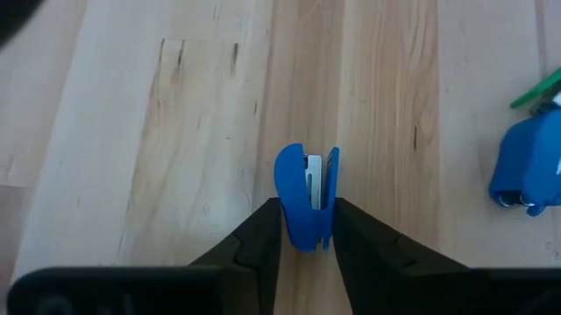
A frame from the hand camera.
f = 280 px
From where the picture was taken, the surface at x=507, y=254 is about 0.109 meters away.
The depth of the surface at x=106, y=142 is 0.129 meters.
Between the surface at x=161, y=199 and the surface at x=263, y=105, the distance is 0.060 meters.
